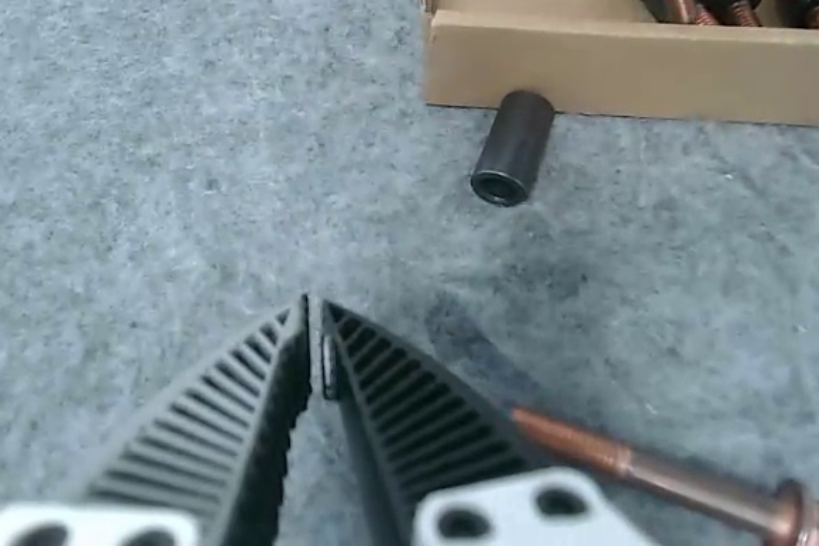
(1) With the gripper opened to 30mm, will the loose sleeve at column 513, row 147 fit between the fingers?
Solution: Yes.
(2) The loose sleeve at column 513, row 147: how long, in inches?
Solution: My estimate is 1.5in.
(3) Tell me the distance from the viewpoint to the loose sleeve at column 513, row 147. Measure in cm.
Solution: That's 19.0cm.
